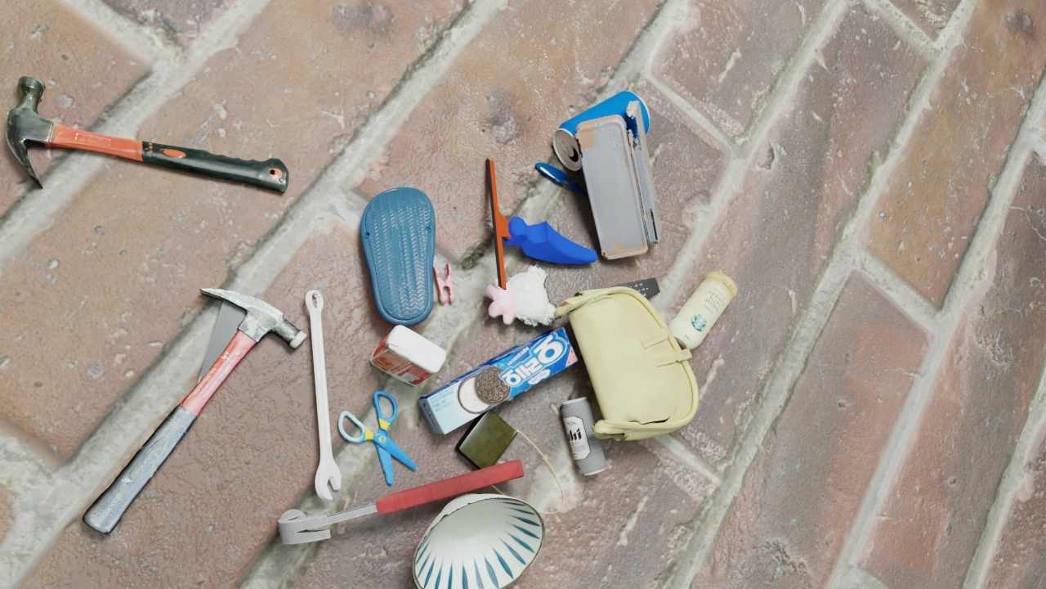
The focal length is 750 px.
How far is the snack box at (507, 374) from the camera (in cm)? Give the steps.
Edges: (426, 419), (570, 342)
Real size ~ 22.9 cm
Size in the image = sqrt((570 - 426)**2 + (419 - 342)**2) = 163 px
Distance from the camera = focal length * real size / size in the image = 750 * 22.9 / 163 = 105.4 cm
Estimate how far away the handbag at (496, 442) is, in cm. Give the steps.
Edges: (467, 428), (565, 499)
Real size ~ 17.0 cm
Size in the image = sqrt((565 - 467)**2 + (499 - 428)**2) = 121 px
Distance from the camera = focal length * real size / size in the image = 750 * 17.0 / 121 = 105.4 cm
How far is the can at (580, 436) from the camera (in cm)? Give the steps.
Edges: (572, 399), (594, 475)
Real size ~ 11.3 cm
Size in the image = sqrt((594 - 572)**2 + (475 - 399)**2) = 79 px
Distance from the camera = focal length * real size / size in the image = 750 * 11.3 / 79 = 107.3 cm
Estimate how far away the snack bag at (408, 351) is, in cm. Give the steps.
Edges: (381, 340), (435, 373)
Real size ~ 8.3 cm
Size in the image = sqrt((435 - 381)**2 + (373 - 340)**2) = 63 px
Distance from the camera = focal length * real size / size in the image = 750 * 8.3 / 63 = 98.8 cm
